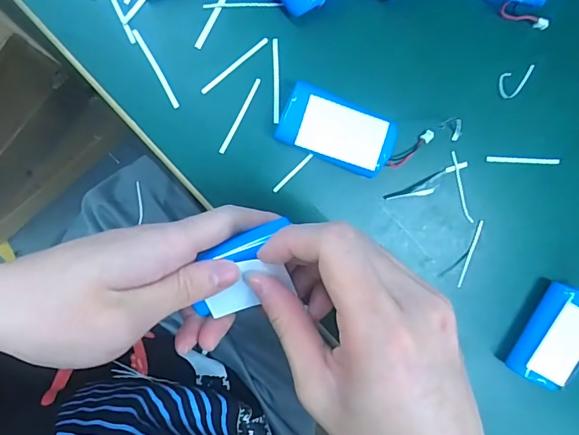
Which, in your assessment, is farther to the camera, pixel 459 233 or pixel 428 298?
pixel 459 233

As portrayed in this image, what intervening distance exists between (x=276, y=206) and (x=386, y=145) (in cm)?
7.7

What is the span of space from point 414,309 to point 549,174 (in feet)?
0.640

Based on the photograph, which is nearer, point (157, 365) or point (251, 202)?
point (251, 202)

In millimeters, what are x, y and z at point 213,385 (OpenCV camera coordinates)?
(-65, 142, 375)

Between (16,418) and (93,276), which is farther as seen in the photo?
(16,418)

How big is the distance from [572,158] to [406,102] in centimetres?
12.8

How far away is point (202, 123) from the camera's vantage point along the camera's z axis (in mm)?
272

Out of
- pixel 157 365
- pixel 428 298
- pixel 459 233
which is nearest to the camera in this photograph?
pixel 428 298

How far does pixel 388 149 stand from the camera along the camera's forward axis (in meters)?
0.272

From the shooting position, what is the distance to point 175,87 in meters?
0.266

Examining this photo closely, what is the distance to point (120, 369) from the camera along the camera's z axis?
1.161ft

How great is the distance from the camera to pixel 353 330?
177 mm

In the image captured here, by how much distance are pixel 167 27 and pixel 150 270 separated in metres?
0.149

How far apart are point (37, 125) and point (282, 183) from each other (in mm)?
374

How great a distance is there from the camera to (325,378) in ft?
0.667

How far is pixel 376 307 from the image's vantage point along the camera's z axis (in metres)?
0.175

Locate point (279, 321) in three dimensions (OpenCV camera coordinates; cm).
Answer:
(-0.5, 5.2, 22.1)

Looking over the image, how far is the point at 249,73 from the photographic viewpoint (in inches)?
10.70

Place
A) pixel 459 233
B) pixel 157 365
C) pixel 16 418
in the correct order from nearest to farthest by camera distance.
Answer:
pixel 16 418 → pixel 459 233 → pixel 157 365

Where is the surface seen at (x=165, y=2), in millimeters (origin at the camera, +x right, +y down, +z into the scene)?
(-74, -127, 260)

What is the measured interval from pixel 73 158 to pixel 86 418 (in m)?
0.621

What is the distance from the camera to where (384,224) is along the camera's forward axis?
0.300m
